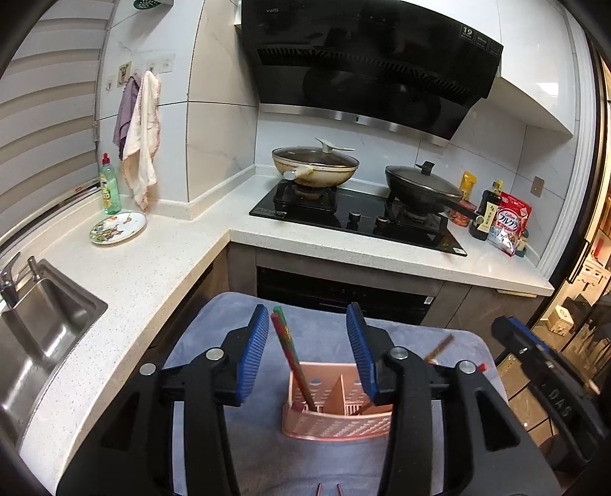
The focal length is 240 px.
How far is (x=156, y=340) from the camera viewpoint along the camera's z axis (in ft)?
1.172

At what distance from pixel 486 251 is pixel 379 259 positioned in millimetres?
547

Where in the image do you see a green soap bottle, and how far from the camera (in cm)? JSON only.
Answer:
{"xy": [110, 187], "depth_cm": 59.0}

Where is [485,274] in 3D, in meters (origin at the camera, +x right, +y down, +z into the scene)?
(0.591, 0.088, 0.608)

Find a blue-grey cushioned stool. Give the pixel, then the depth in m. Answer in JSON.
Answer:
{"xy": [325, 336], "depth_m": 0.443}

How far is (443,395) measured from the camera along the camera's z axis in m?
0.063

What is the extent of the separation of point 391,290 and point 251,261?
0.441 m

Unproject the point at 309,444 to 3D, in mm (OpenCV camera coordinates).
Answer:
(4, 289, 255)

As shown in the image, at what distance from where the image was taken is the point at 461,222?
932 millimetres

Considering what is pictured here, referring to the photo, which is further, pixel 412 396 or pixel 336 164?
pixel 336 164

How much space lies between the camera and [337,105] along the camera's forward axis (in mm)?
864

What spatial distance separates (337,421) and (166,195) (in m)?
0.728

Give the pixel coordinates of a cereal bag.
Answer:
(510, 225)

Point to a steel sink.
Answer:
(42,328)

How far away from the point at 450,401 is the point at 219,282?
2.222 ft

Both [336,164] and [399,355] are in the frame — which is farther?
[336,164]

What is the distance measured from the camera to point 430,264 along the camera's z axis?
614 mm

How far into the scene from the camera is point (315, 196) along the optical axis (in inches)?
34.15

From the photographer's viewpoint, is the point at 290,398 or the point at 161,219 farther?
the point at 161,219

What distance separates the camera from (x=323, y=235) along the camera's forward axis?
0.675m

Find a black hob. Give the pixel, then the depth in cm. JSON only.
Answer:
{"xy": [355, 221], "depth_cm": 74.7}

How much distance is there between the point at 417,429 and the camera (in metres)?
0.045

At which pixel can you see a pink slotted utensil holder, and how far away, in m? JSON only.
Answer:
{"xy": [336, 416], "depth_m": 0.187}
